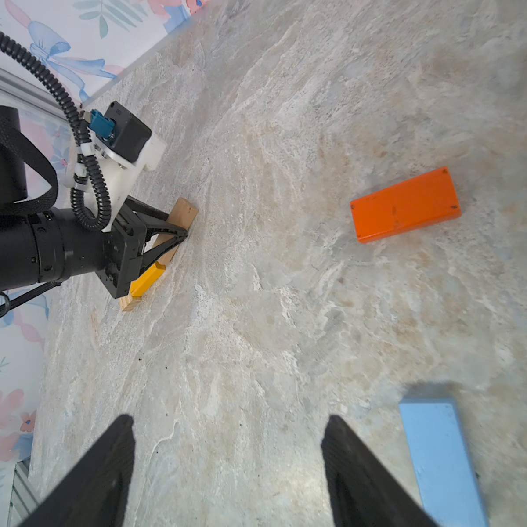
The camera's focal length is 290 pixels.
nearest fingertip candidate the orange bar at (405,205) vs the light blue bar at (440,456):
the light blue bar
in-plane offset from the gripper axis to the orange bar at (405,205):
right by 11.5 cm, then up by 3.2 cm
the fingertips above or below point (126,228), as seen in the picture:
below
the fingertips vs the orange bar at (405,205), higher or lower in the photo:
lower
